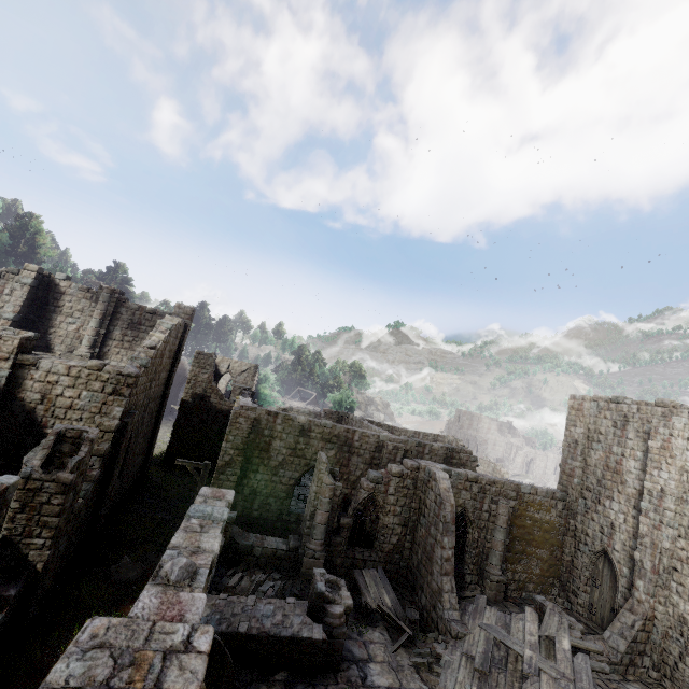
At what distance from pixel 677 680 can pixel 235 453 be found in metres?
22.1

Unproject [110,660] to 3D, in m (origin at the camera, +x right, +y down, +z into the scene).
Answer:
(-2.18, 2.95, 3.21)

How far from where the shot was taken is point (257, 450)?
20250mm

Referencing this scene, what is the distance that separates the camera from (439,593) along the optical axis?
573 inches

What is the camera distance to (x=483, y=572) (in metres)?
18.6

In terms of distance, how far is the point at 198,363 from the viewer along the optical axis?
32562 mm

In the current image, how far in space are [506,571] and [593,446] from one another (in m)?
8.74

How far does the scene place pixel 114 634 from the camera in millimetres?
3512

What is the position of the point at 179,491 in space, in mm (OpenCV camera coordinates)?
(-11805, 10497, 24609)

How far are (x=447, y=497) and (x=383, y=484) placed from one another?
10.8 feet

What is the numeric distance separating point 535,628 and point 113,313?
2934 centimetres

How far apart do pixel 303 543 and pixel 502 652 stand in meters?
8.91

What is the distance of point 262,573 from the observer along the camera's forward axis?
1495cm

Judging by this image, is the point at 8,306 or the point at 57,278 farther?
the point at 57,278

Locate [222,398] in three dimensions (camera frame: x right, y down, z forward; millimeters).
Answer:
(-11649, 5183, 32844)

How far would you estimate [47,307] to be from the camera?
76.4ft

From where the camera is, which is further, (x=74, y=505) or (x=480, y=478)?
(x=480, y=478)

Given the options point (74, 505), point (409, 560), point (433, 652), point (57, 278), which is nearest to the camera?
point (74, 505)

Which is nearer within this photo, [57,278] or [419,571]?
[419,571]

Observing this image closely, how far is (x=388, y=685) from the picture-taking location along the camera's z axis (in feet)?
36.8

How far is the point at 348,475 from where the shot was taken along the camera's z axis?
846 inches

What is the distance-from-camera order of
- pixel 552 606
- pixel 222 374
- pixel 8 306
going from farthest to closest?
pixel 222 374
pixel 8 306
pixel 552 606

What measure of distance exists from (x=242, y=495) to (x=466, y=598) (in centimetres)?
1308
